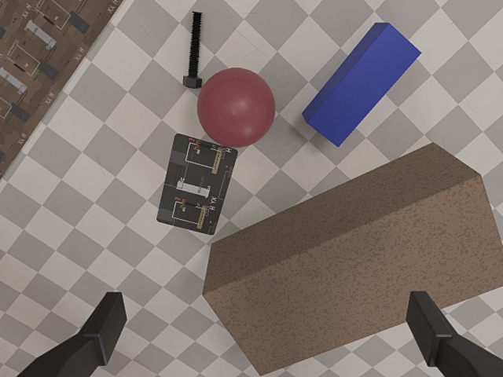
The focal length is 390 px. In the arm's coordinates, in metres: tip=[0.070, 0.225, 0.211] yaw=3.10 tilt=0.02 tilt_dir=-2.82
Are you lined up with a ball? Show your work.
Ball: pixel (236, 107)
Spot straight below the gripper: (258, 143)
Offset right in the picture ≈ -0.015 m
Offset up in the picture ≈ 0.042 m
Picture right, in the arm's axes = (cos(yaw), sin(yaw)) = (cos(3.10), sin(3.10)) = (-0.999, 0.042)
Picture up, in the arm's axes = (-sin(yaw), cos(yaw)) = (-0.042, -0.999)
Move = offset right × picture right + offset up × picture up = -0.015 × (-0.999, 0.042) + 0.042 × (-0.042, -0.999) = (0.013, -0.043) m
New position = tip + move = (0.070, 0.225) + (0.013, -0.043) = (0.083, 0.182) m
Length of the move = √(0.013² + (-0.043)²) = 0.045 m
Lined up (within 0.02 m)? 0.045 ≥ 0.02, so no
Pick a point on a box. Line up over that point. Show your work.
Box: pixel (355, 259)
Spot straight below the gripper: (258, 143)
Offset right in the picture ≈ 0.068 m
Offset up in the picture ≈ -0.064 m
Picture right, in the arm's axes = (cos(yaw), sin(yaw)) = (cos(3.10), sin(3.10)) = (-0.999, 0.042)
Picture up, in the arm's axes = (-sin(yaw), cos(yaw)) = (-0.042, -0.999)
Move = offset right × picture right + offset up × picture up = 0.068 × (-0.999, 0.042) + (-0.064) × (-0.042, -0.999) = (-0.065, 0.067) m
New position = tip + move = (0.070, 0.225) + (-0.065, 0.067) = (0.005, 0.292) m
Length of the move = √((-0.065)² + 0.067²) = 0.093 m
Lined up before the move (within 0.02 m)? 0.093 ≥ 0.02, so no
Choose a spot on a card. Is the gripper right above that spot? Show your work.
Card: pixel (196, 184)
Spot straight below the gripper: (258, 143)
Offset right in the picture ≈ -0.055 m
Offset up in the picture ≈ -0.035 m
Picture right, in the arm's axes = (cos(yaw), sin(yaw)) = (cos(3.10), sin(3.10)) = (-0.999, 0.042)
Picture up, in the arm's axes = (-sin(yaw), cos(yaw)) = (-0.042, -0.999)
Move = offset right × picture right + offset up × picture up = -0.055 × (-0.999, 0.042) + (-0.035) × (-0.042, -0.999) = (0.056, 0.033) m
New position = tip + move = (0.070, 0.225) + (0.056, 0.033) = (0.126, 0.258) m
Length of the move = √(0.056² + 0.033²) = 0.065 m
Lined up (within 0.02 m)? 0.065 ≥ 0.02, so no
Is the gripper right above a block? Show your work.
Block: pixel (360, 82)
Spot straight below the gripper: (258, 143)
Offset right in the picture ≈ 0.071 m
Offset up in the picture ≈ 0.053 m
Picture right, in the arm's axes = (cos(yaw), sin(yaw)) = (cos(3.10), sin(3.10)) = (-0.999, 0.042)
Picture up, in the arm's axes = (-sin(yaw), cos(yaw)) = (-0.042, -0.999)
Move = offset right × picture right + offset up × picture up = 0.071 × (-0.999, 0.042) + 0.053 × (-0.042, -0.999) = (-0.073, -0.050) m
New position = tip + move = (0.070, 0.225) + (-0.073, -0.050) = (-0.003, 0.175) m
Length of the move = √((-0.073)² + (-0.050)²) = 0.088 m
Lined up (within 0.02 m)? 0.088 ≥ 0.02, so no
